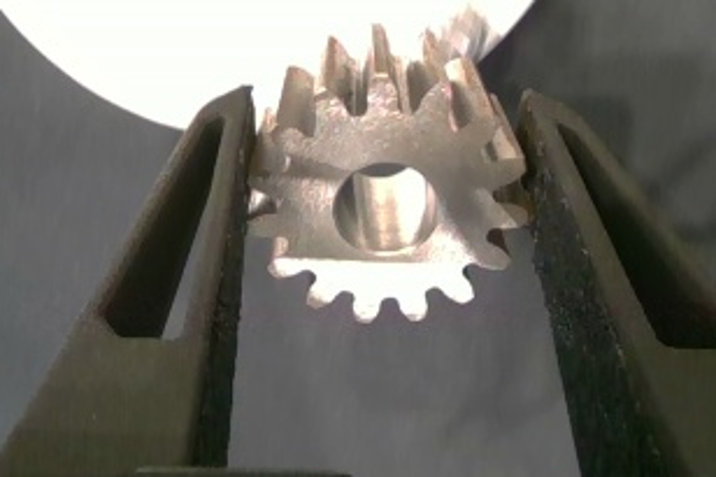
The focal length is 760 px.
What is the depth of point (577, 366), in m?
0.092
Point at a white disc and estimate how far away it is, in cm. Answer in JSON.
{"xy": [173, 3], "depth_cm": 16.2}
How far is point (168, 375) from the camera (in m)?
0.072
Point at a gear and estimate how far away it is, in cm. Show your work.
Position in the image: (431, 175)
Opposite edges: (389, 50), (389, 296)
Size in pixels = 296 - 50 = 246 px
Physical size: about 3.9 cm
Depth = focal length * physical size / size in pixels = 760 * 3.9 / 246 = 12.0 cm
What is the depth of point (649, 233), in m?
0.091
